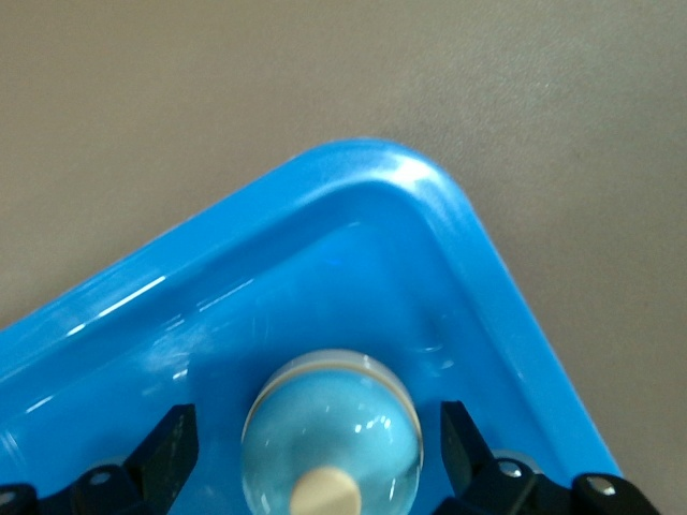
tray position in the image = [451, 215]
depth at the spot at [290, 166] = 0.118 m.
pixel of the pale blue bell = [330, 429]
